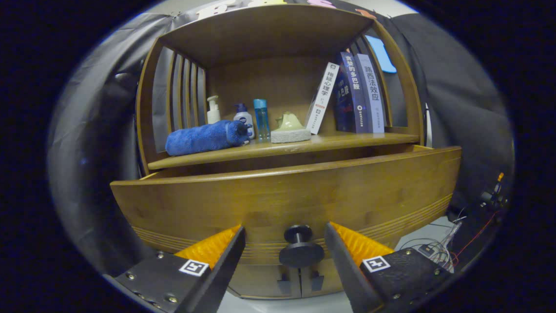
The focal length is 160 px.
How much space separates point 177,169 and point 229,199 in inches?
7.80

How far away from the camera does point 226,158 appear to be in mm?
236

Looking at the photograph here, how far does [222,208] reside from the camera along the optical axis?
0.467ft

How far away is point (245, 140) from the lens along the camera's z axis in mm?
361

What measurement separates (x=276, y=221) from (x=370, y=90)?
38.9 cm

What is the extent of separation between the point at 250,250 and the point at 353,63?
509 mm

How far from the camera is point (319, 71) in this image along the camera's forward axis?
1.779 ft

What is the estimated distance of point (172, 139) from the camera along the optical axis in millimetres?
283

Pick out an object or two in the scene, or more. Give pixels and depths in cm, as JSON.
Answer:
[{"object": "countertop", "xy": [349, 142], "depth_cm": 22.9}, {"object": "single round black drawer knob", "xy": [301, 248], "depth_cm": 11.2}]

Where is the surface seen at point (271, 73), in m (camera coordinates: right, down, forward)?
(-0.030, -0.372, 0.546)

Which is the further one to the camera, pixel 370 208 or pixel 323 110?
pixel 323 110

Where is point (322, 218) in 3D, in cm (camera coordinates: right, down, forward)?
(4.4, 7.1, 14.3)

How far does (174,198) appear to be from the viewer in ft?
0.468

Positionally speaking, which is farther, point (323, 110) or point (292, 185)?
point (323, 110)

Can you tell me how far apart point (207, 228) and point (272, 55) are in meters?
0.666

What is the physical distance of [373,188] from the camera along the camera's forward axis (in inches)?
5.49

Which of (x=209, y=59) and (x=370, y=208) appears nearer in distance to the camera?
(x=370, y=208)

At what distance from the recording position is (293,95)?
0.564m
